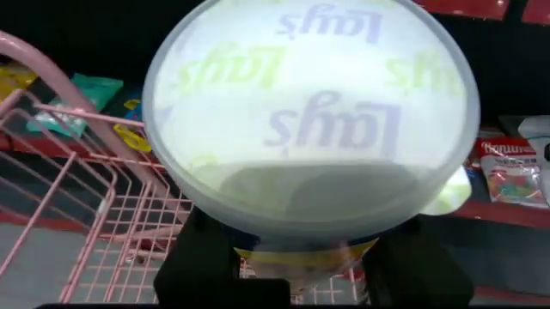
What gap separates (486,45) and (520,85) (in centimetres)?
17.7

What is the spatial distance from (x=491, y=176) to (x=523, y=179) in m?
0.07

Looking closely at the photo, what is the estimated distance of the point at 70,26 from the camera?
0.68 meters

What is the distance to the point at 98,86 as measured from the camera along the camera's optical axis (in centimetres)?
74.7

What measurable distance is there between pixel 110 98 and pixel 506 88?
3.405 ft

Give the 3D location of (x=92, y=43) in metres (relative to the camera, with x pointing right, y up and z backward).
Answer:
(-0.463, 0.290, -0.711)

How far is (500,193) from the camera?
1.999 ft

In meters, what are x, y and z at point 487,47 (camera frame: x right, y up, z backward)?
(0.496, 0.254, -0.646)

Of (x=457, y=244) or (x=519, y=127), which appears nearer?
(x=519, y=127)

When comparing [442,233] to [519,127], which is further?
[442,233]

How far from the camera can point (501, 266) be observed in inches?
38.23

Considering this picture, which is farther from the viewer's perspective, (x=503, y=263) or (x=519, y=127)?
(x=503, y=263)

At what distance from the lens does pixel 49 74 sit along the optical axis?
1.039 ft

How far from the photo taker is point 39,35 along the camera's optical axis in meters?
0.71

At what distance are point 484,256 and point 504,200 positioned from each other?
1.723 feet

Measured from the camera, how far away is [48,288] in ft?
2.70

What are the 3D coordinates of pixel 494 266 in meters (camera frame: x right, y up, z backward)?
(0.769, -0.384, -0.969)

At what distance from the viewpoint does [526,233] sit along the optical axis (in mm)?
1043

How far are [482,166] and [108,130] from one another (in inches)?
29.68

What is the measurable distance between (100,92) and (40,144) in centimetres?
19.1

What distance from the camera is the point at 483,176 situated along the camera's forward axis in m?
0.64
